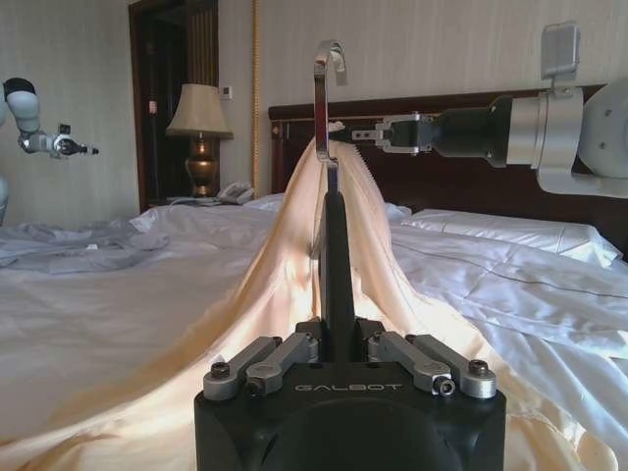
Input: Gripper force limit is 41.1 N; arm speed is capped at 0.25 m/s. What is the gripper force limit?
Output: The gripper force limit is 41.1 N.
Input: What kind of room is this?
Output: It looks like a bedroom or hotel room with a large bed.
Input: Measure how far the point at <37, 233> and the point @ <347, 157> are from each other.
Output: 1.1 m
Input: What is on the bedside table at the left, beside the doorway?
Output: A table lamp and a telephone
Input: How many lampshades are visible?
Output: One
Input: What distance is the point at <194, 52> from the camera at?
Output: 2.8 m
Input: distance camera the point at <300, 135>
Output: 2.3 m
Input: The point @ <347, 157> — depth?
Output: 0.4 m
